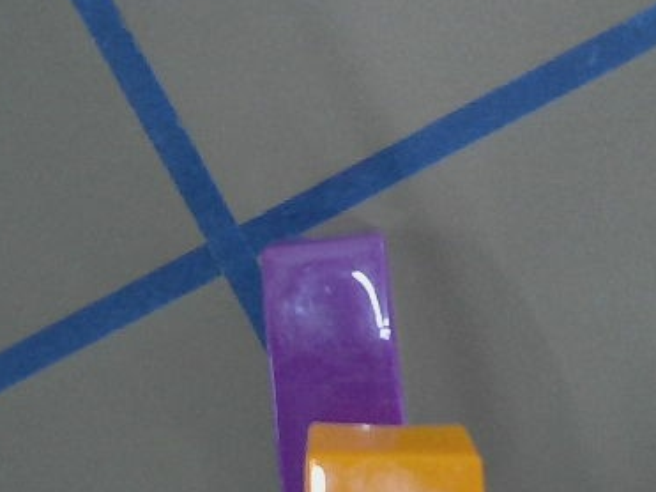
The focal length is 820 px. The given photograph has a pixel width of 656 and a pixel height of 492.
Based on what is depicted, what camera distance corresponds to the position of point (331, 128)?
21.9 cm

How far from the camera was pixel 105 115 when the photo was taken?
0.223 metres

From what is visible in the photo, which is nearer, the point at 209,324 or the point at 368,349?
the point at 368,349

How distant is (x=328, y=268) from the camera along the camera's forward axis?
19.7cm

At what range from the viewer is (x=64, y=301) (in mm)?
230

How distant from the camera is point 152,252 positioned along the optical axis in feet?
0.743

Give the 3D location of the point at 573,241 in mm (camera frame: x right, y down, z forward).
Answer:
(66, -1, 218)

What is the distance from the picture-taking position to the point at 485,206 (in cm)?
21.9

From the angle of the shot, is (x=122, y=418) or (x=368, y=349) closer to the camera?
(x=368, y=349)

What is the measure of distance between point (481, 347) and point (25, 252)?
12.9 centimetres

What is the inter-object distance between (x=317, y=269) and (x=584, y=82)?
0.284 ft

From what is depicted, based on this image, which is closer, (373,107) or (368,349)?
(368,349)

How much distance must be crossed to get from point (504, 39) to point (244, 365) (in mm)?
113

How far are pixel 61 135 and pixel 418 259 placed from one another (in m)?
0.104

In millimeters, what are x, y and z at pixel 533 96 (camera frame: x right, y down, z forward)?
(54, -40, 215)

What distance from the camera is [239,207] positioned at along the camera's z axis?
22.3 cm

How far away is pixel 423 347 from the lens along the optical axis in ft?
0.736

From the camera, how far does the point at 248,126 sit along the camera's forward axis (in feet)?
0.724

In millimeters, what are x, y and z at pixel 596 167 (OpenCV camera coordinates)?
(71, -21, 216)

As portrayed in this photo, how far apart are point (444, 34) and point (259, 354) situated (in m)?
0.100

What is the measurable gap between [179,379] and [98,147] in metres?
0.068
